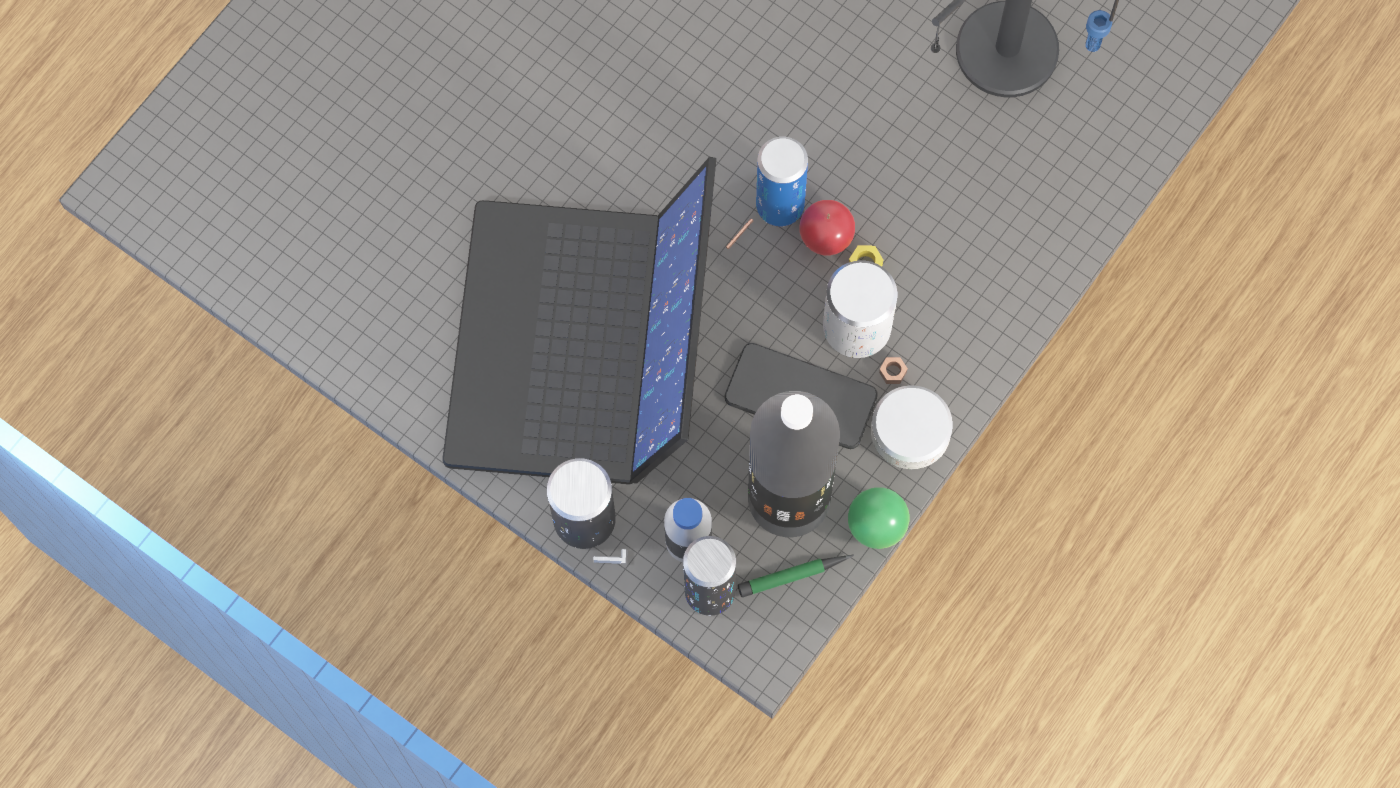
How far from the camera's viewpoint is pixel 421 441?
293.0 centimetres

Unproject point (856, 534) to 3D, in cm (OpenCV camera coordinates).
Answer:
(16.3, 14.6, 285.4)

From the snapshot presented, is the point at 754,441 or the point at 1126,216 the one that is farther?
the point at 1126,216

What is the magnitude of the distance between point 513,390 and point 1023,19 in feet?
2.228

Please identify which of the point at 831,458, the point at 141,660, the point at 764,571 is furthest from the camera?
the point at 141,660

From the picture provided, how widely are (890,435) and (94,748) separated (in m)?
1.213

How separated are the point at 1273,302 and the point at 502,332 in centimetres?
121.2

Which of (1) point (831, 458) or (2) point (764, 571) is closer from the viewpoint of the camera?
(1) point (831, 458)

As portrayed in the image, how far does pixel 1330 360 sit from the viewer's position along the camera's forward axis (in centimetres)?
364.1

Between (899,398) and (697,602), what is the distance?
0.310 meters

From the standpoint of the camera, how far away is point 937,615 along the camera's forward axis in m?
3.539

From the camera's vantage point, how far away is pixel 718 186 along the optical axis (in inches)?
118.78

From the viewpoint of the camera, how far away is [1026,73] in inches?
119.71

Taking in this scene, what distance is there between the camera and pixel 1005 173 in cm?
301.9

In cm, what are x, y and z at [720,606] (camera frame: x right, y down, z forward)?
(2.1, 22.0, 283.6)

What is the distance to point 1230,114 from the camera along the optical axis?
374.9 centimetres

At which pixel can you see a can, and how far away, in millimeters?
(911, 427), 2895 millimeters

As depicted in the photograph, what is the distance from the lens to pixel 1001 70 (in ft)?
9.980
